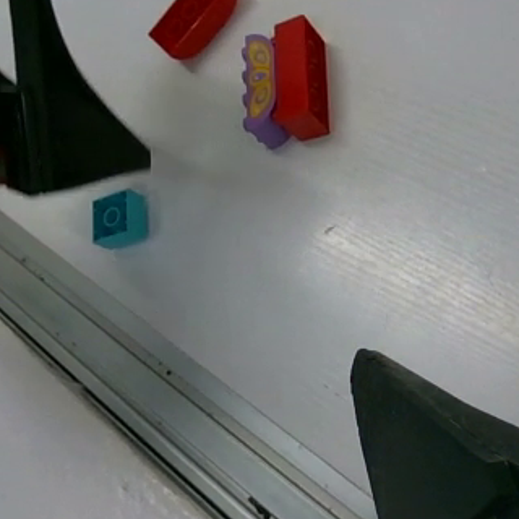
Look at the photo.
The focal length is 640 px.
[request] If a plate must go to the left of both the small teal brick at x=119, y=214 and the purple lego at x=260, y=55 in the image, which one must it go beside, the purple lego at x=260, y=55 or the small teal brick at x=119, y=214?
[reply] the small teal brick
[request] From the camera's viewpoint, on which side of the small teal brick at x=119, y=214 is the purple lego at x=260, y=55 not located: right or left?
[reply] left
